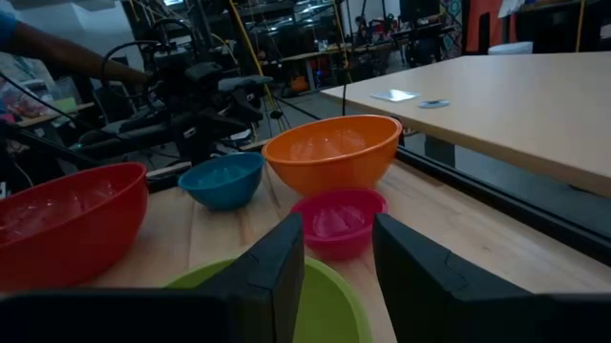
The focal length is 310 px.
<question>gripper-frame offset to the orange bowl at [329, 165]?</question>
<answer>0.7 in to the right, 3.0 in down, 11.1 in forward</answer>
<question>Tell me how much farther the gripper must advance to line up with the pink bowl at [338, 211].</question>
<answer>10.7 in</answer>
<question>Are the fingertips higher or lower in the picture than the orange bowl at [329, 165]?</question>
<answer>lower</answer>
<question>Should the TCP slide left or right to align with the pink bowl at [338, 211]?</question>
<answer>right</answer>
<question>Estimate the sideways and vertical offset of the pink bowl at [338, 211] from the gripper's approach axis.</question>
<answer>1.2 in to the right, 5.4 in down</answer>
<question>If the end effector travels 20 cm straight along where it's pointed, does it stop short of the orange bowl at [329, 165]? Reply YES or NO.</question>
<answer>YES</answer>
